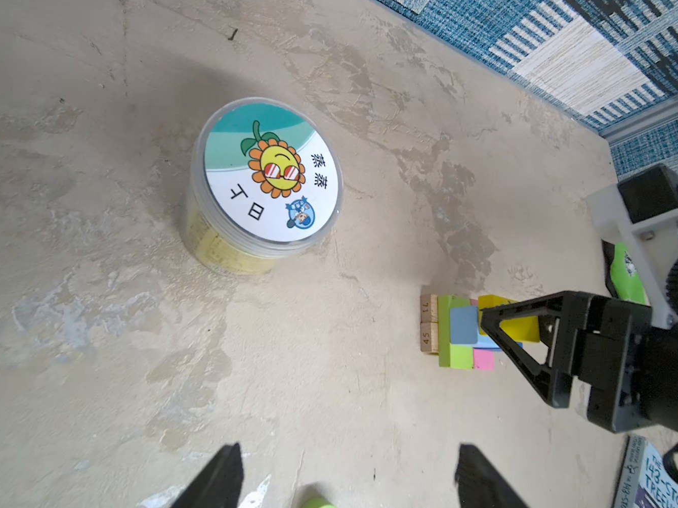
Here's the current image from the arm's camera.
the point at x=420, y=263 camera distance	343 mm
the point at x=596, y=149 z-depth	654 mm
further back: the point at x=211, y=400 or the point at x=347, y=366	The point at x=347, y=366
